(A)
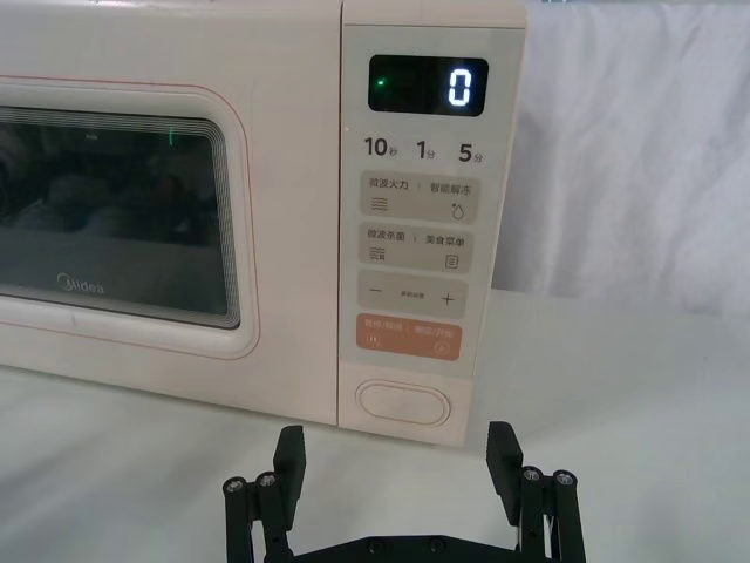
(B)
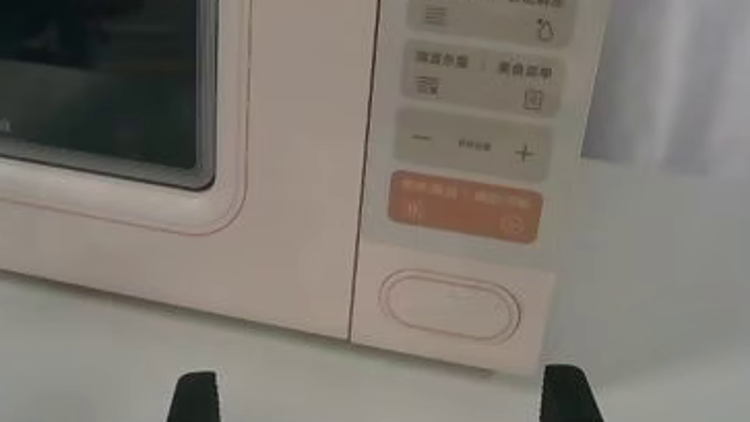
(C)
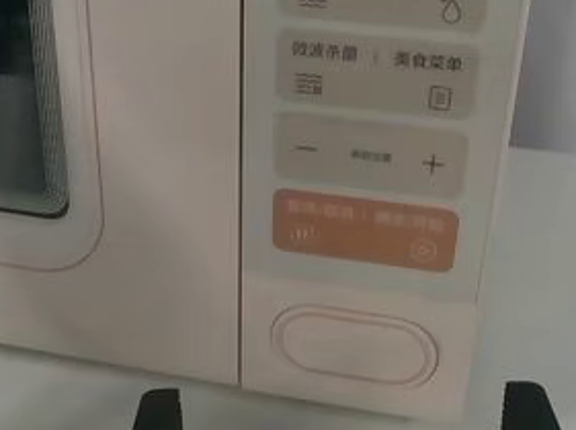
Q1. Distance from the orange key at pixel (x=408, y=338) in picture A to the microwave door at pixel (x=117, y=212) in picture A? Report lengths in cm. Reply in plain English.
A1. About 18.9 centimeters apart.

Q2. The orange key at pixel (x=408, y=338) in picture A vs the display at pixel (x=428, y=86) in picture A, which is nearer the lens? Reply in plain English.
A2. The display, I think.

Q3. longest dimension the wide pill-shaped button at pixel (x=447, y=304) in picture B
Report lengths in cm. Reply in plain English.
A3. Approximately 5.9 centimeters.

